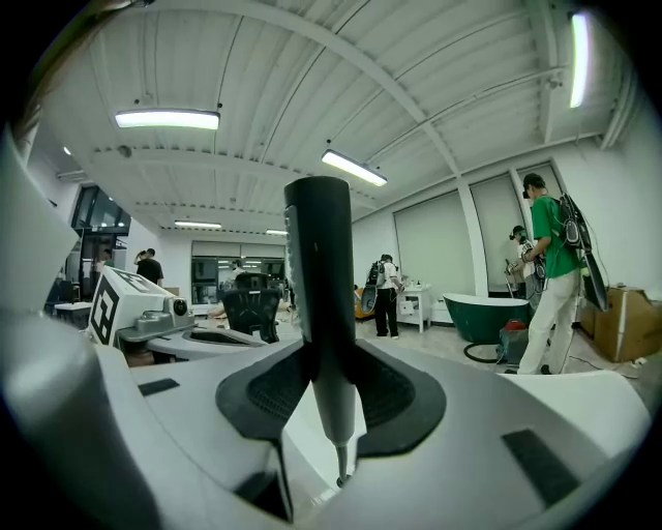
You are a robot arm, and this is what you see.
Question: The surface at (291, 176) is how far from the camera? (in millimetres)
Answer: 2389 millimetres

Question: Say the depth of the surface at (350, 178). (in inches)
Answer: 110.1 inches

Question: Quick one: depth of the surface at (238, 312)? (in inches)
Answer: 47.1 inches

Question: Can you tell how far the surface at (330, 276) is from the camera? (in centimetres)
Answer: 7.4 centimetres

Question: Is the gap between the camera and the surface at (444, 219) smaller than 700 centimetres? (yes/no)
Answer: yes

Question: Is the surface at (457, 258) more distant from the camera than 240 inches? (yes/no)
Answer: no

